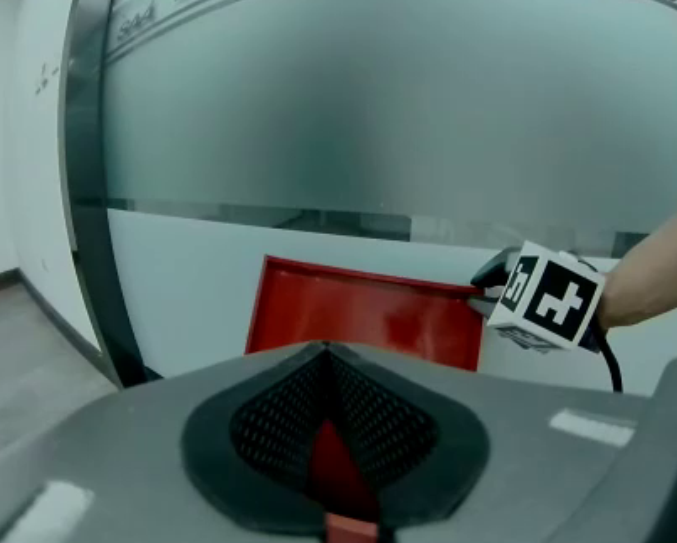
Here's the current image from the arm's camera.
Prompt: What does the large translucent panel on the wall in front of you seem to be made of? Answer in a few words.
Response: Frosted glass

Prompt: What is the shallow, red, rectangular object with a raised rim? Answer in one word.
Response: Tray

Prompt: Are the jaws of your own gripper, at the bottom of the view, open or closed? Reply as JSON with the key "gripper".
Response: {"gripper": "closed"}

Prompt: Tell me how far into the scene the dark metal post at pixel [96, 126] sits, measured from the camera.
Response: 47.1 cm.

